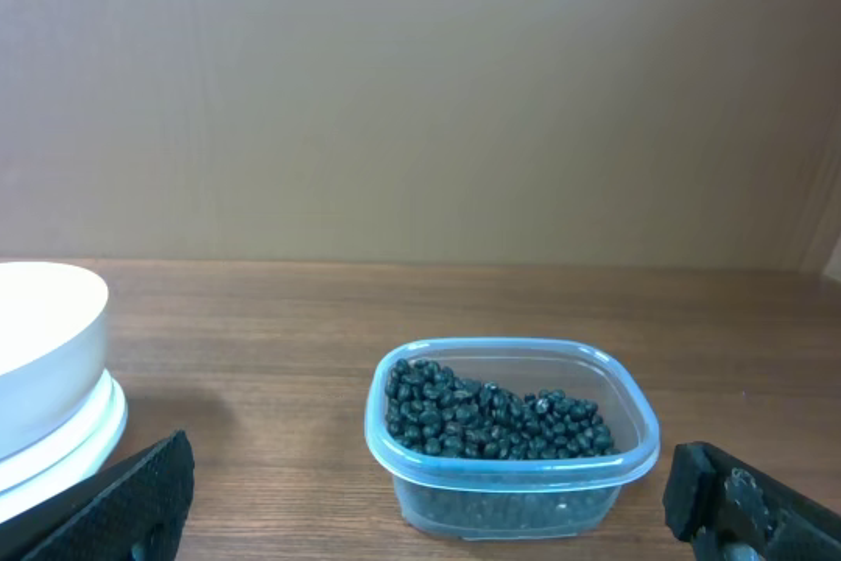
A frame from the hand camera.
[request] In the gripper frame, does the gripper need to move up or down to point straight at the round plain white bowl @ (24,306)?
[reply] down
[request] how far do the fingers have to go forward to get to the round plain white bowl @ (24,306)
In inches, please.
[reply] 9.5 in
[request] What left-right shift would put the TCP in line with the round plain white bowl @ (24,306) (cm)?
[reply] left by 29.7 cm
